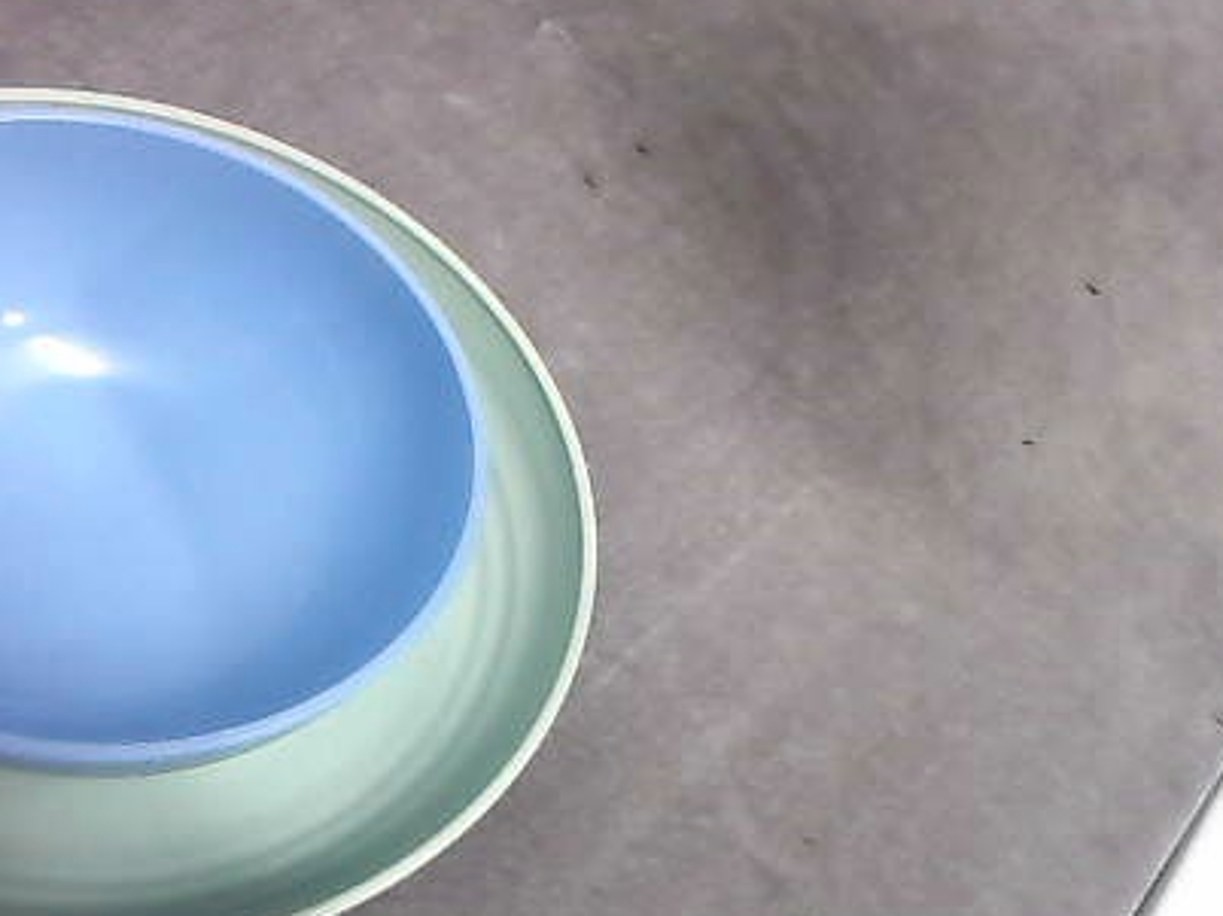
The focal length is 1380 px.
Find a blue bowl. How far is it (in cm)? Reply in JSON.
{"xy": [126, 470], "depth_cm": 29.1}
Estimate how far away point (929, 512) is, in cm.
40.7
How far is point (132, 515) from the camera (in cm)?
28.9
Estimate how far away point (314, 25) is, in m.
0.382
